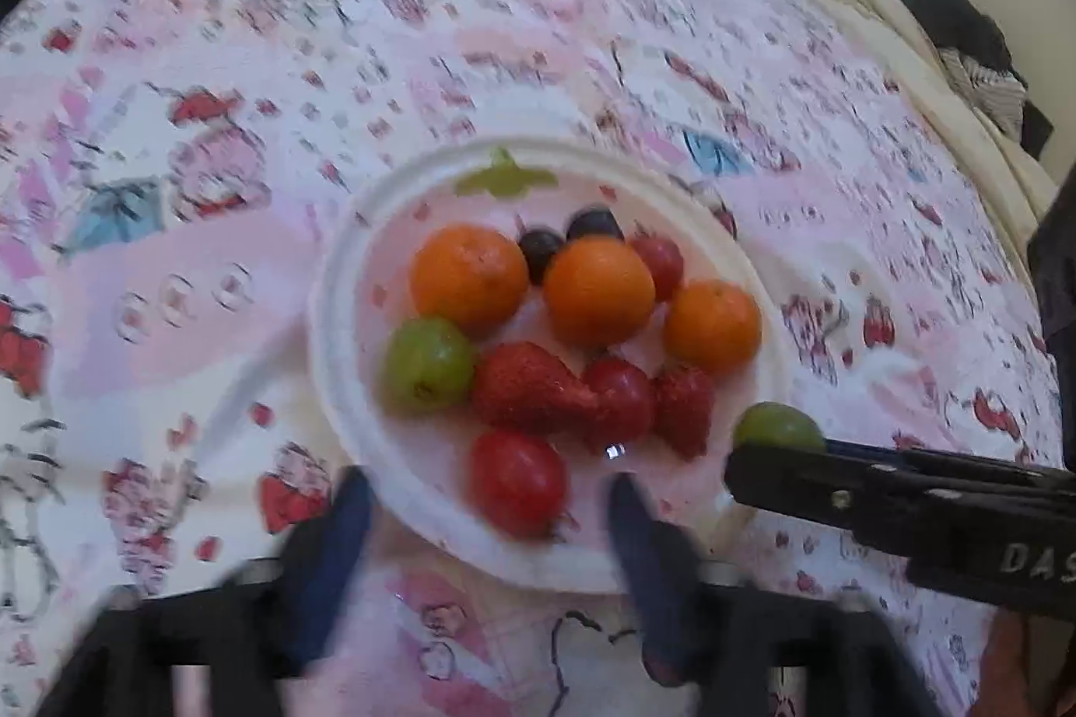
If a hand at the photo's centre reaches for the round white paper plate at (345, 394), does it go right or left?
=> left
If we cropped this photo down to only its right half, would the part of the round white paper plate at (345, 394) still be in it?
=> no
